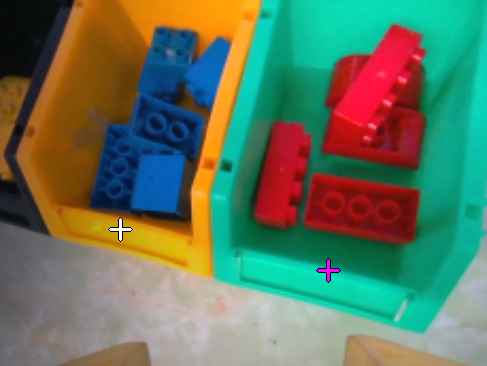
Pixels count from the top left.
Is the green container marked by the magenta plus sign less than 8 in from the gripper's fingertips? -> yes
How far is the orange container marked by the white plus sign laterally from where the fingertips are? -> left 3.0 in
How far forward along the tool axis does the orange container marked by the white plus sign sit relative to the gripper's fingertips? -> 5.0 in
